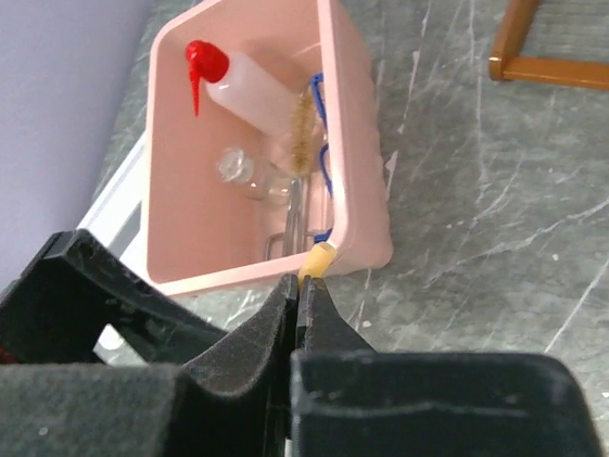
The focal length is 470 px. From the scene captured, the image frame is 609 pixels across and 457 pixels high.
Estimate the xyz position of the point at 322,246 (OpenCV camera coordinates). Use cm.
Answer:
(1.3, 1.3, 32.5)

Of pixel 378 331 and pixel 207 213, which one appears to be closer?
pixel 378 331

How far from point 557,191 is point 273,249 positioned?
29.3 centimetres

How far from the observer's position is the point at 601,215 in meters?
0.37

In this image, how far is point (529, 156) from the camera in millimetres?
406

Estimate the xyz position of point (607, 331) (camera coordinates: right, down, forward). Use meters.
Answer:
(0.230, 0.078, 0.346)

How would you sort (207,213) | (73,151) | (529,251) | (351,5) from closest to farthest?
(529,251) < (207,213) < (351,5) < (73,151)

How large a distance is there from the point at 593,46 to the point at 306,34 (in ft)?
0.90

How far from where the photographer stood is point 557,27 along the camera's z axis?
415 mm

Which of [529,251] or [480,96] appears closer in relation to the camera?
[529,251]

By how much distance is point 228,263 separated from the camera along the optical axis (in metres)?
0.51

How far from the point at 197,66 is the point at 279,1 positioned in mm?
102

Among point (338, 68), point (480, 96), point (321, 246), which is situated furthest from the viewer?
point (480, 96)

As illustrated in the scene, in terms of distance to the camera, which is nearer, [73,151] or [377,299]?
[377,299]

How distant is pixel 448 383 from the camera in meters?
0.03

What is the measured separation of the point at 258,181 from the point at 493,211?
23.3 cm

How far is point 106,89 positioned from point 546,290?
716 millimetres

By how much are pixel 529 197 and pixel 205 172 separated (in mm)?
320

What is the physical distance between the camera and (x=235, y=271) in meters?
0.36

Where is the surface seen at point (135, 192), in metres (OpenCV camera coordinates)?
(-0.240, -0.051, 0.678)

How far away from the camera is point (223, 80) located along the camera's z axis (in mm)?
478

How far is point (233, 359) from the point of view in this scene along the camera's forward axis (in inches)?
3.17

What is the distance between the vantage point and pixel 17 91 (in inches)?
26.56
